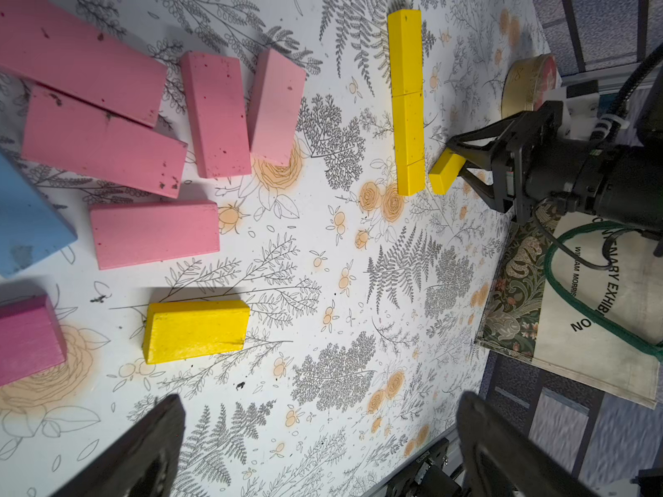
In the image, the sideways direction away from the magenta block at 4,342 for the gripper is right.
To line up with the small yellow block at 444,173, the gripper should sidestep right.
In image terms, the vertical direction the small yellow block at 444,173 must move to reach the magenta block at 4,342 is down.
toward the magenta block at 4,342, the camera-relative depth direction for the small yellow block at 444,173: closer
